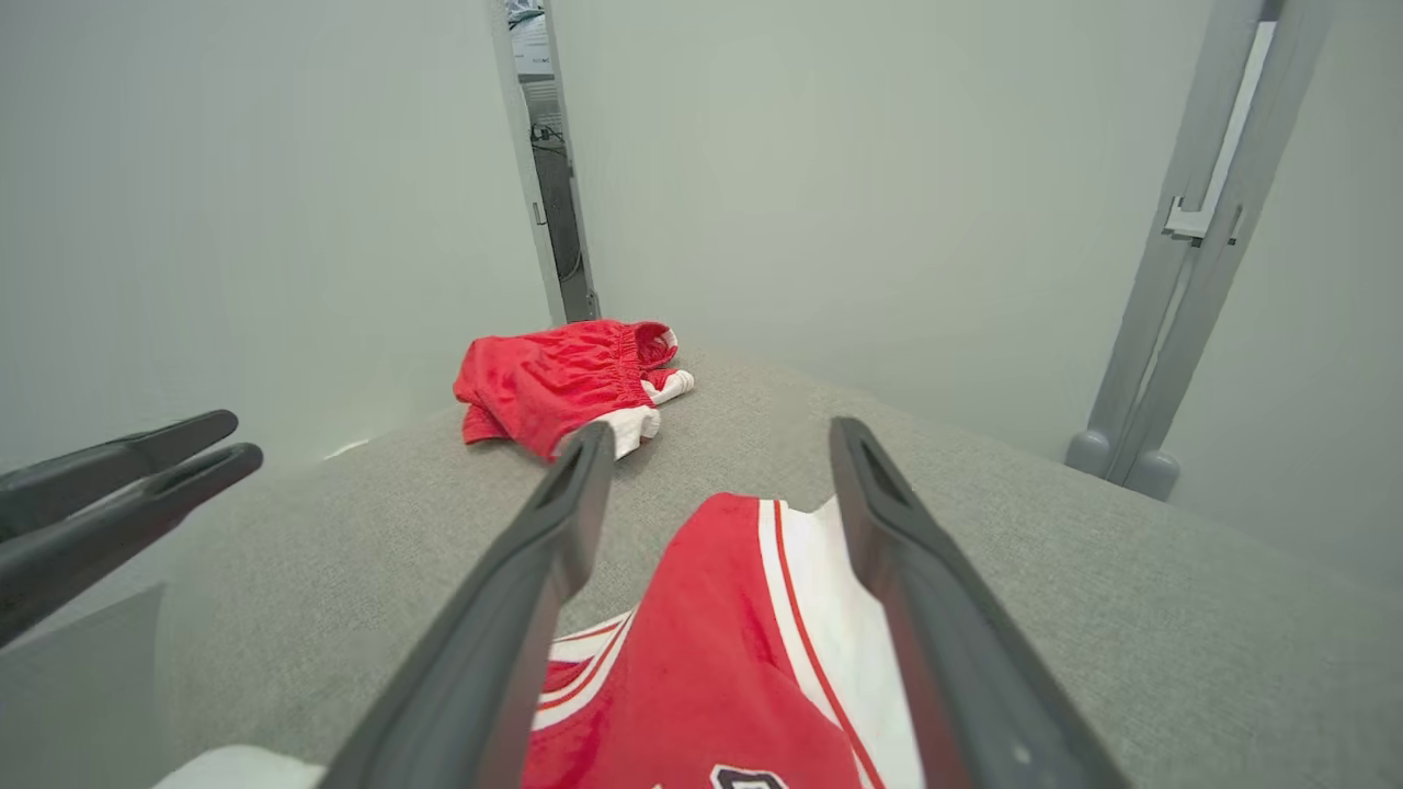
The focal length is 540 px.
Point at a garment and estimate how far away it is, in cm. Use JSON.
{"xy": [577, 374], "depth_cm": 42.5}
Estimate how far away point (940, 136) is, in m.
0.607
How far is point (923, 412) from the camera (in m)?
0.744
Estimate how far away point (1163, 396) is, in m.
0.545
